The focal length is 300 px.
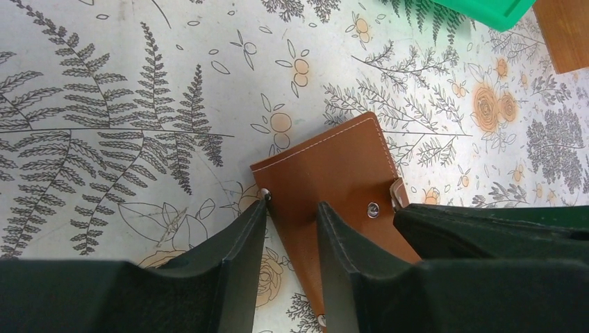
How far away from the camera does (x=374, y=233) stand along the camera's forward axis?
16.7cm

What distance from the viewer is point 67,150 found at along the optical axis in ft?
0.374

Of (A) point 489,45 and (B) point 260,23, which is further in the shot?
(A) point 489,45

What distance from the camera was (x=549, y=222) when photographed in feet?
0.299

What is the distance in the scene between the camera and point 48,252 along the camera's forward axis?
0.109 m

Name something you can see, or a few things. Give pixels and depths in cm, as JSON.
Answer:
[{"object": "flowered tablecloth", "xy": [104, 104], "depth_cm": 12.1}, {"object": "card holder", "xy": [333, 170], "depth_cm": 16.0}]

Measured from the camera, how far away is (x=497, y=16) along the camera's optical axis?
22.3 cm

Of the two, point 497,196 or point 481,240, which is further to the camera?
point 497,196

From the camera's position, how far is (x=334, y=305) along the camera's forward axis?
0.289 ft

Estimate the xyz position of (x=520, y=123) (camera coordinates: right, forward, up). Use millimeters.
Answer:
(228, 301, 47)

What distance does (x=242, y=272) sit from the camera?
0.086 meters

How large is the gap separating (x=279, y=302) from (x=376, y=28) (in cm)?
18.5

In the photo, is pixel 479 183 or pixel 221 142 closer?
pixel 221 142

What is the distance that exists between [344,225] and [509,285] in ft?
0.254

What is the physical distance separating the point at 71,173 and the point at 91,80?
3.8 cm

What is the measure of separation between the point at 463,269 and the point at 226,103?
0.438ft

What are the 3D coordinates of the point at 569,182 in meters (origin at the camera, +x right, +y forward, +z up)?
(0.326, 0.352, -0.016)

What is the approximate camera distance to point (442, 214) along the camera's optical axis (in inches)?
4.90
